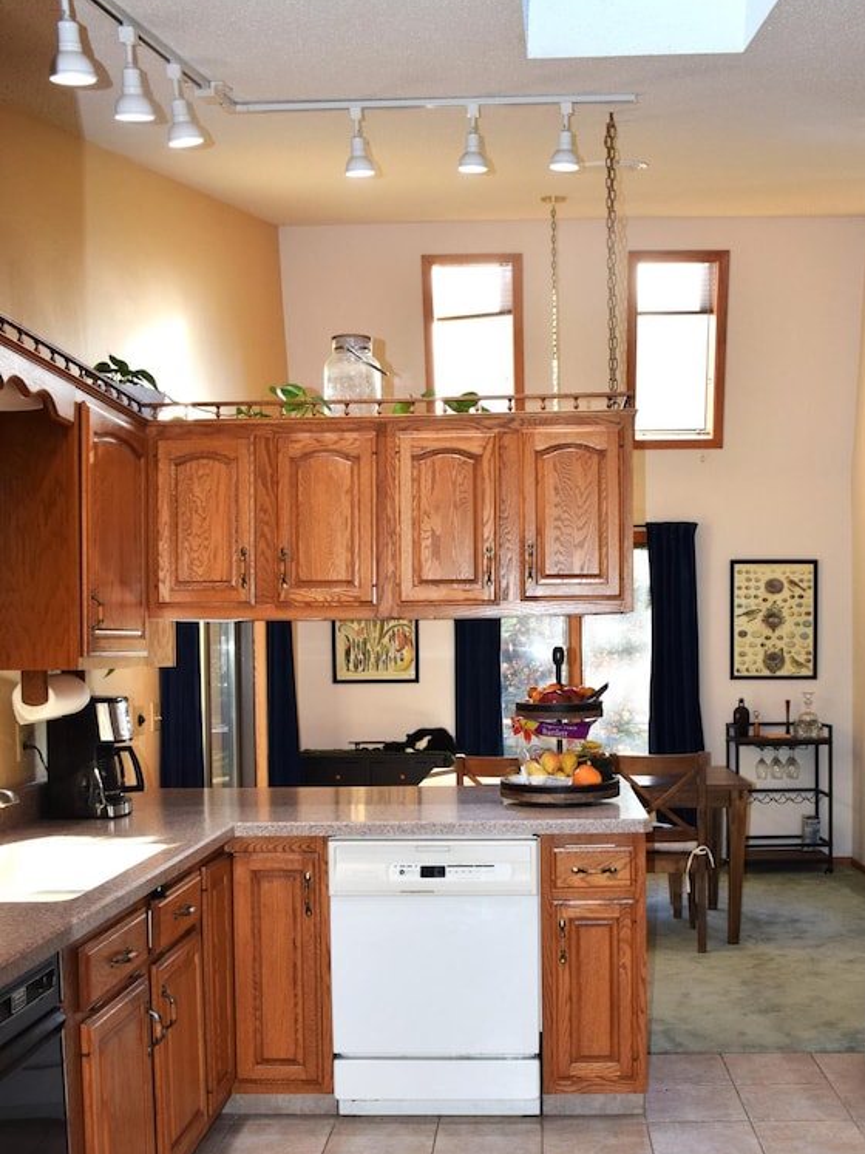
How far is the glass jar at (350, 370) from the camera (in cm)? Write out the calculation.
Opposite edges: (354, 334), (354, 416)
True span: about 28.1 cm
Span in pixels = 416 - 334 = 82 px
Focal length: about 1310 px
Distance from the camera = focal length * true span / span in pixels = 1310 * 28.1 / 82 = 448.9 cm
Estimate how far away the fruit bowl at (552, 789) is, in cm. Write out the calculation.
Opposite edges: (499, 790), (620, 792)
True span: about 38.6 cm
Span in pixels = sqrt((620 - 499)^2 + (792 - 790)^2) = 121 px
Distance from the camera = focal length * true span / span in pixels = 1310 * 38.6 / 121 = 417.9 cm
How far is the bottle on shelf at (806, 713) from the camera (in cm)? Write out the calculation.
Opposite edges: (807, 692), (807, 738)
True span: about 29.0 cm
Span in pixels = 738 - 692 = 46 px
Distance from the camera = focal length * true span / span in pixels = 1310 * 29.0 / 46 = 825.9 cm
